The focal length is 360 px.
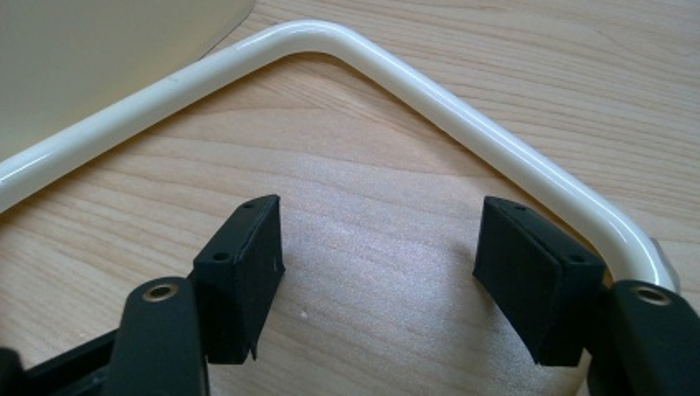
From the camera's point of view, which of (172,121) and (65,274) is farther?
(172,121)

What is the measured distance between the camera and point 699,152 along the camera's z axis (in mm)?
131

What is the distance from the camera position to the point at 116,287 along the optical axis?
0.104 meters

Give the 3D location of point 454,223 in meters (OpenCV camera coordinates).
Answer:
(0.034, 0.008, 0.116)

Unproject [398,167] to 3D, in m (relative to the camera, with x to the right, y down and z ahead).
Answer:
(0.017, -0.011, 0.127)

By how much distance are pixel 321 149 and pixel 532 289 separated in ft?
0.275

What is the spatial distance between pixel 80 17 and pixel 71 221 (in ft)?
0.209

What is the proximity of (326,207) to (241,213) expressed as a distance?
1.57 inches

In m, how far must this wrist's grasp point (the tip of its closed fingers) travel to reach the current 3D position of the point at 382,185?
0.015

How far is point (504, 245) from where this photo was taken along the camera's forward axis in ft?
0.263

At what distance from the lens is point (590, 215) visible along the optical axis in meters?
0.105

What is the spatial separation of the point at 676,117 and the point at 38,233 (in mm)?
232

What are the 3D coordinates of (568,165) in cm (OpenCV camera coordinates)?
(7.8, -1.1, 12.7)

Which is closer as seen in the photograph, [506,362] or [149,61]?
[506,362]

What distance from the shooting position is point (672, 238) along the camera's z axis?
0.113 meters

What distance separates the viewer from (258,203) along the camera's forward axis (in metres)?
0.088

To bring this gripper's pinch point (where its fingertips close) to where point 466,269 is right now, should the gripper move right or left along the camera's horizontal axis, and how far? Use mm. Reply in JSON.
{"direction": "right", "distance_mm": 26}

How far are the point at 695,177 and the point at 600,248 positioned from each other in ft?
0.185

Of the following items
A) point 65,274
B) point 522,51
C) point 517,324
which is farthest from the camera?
point 522,51

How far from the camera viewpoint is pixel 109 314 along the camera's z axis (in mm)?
101

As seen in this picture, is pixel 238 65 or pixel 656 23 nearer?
pixel 238 65

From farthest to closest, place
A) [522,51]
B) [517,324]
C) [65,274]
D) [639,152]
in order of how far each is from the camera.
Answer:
[522,51] > [639,152] > [65,274] > [517,324]

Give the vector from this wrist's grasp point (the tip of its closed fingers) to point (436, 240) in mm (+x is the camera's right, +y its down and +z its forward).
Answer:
(19, 7, 0)

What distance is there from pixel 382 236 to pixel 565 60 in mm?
119

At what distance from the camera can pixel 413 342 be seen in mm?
97

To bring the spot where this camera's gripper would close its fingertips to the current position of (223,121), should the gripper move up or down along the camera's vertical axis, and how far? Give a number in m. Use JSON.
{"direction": "up", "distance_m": 0.036}

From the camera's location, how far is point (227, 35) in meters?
0.164
